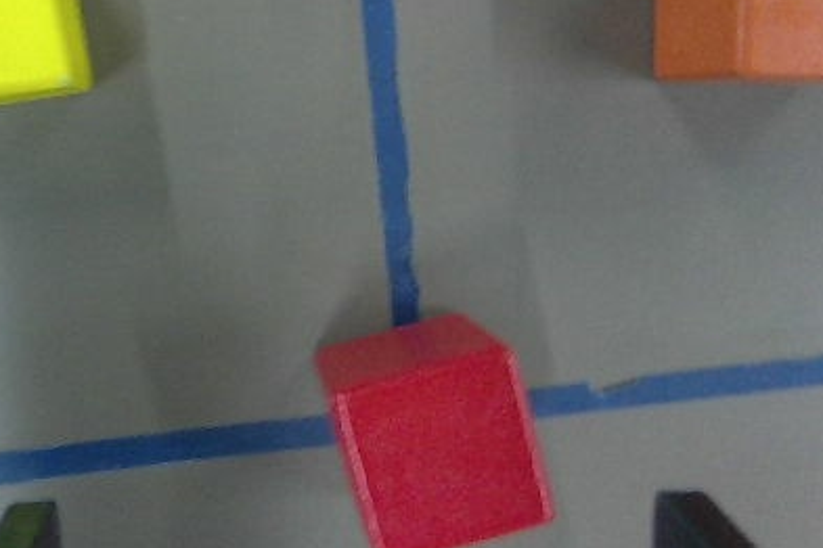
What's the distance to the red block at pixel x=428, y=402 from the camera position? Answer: Roughly 24.6 cm.
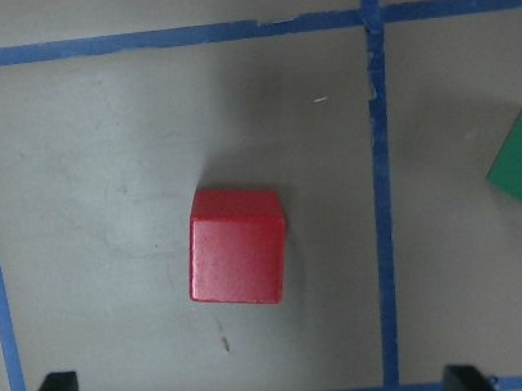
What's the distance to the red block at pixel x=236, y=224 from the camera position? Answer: Roughly 30.4 cm.
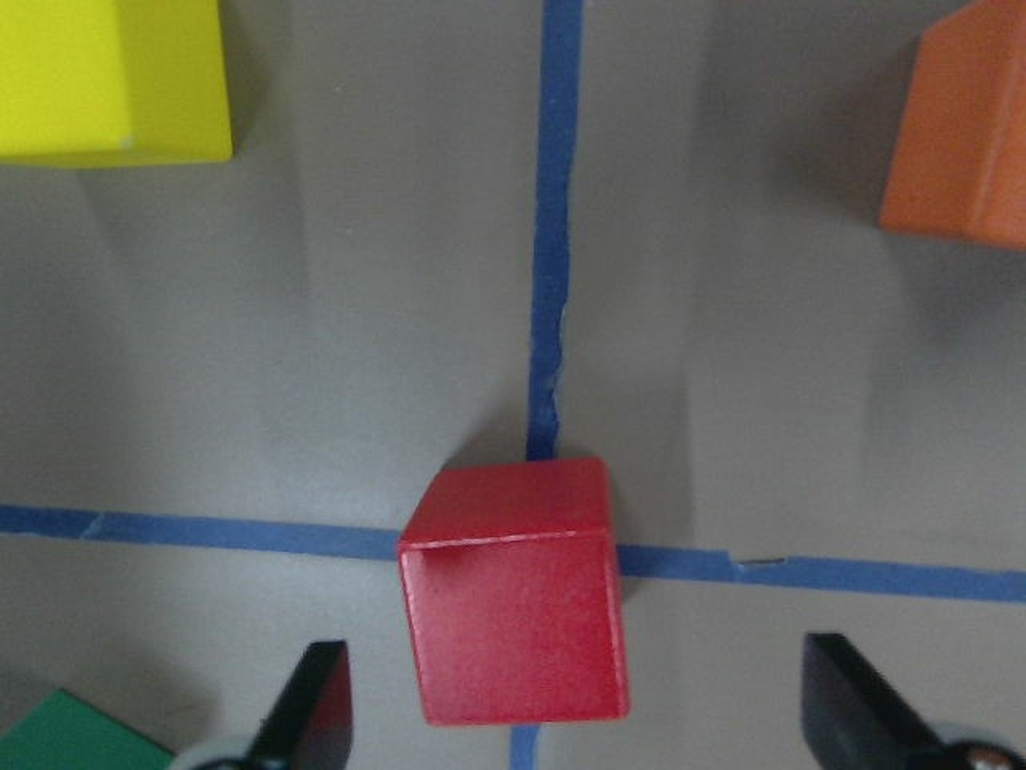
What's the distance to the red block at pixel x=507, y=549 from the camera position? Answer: Roughly 16.7 cm.
